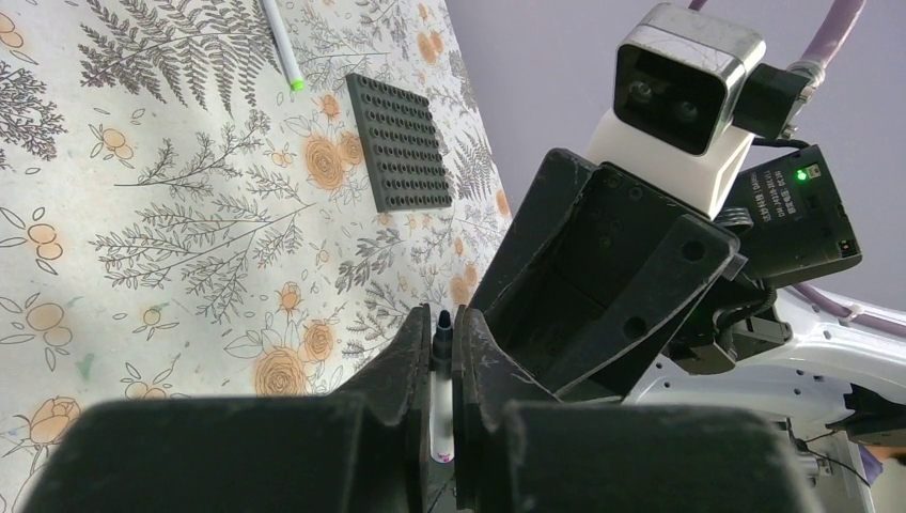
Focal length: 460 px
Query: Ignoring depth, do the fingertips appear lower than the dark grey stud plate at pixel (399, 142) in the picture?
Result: Yes.
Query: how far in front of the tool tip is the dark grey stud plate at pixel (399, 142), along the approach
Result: Close to 29.9 centimetres.
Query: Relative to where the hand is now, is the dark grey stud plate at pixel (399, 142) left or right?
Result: My answer: left.
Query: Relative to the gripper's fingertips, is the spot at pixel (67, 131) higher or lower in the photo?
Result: The spot at pixel (67, 131) is higher in the photo.
